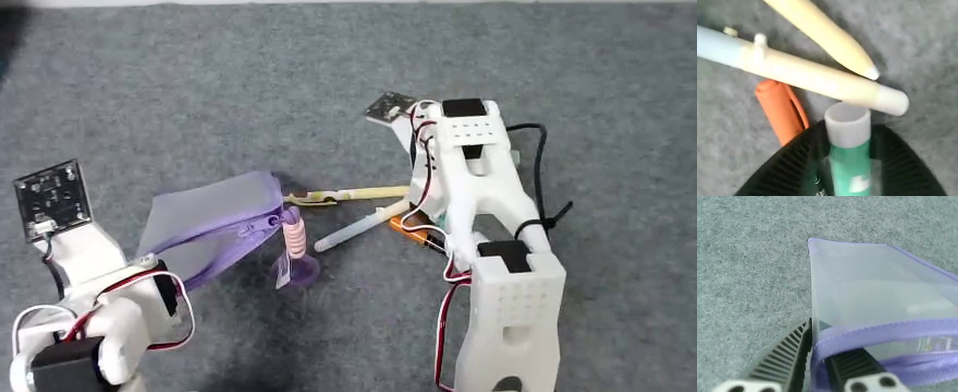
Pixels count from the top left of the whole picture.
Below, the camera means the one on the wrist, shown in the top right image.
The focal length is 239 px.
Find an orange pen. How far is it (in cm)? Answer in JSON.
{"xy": [782, 111], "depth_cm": 11.4}
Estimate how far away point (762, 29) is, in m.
0.107
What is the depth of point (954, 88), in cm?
11.3
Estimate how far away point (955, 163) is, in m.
0.132
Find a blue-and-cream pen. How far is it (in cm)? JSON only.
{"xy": [803, 71], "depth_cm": 10.4}
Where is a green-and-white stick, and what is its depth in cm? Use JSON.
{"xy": [848, 174], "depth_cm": 11.7}
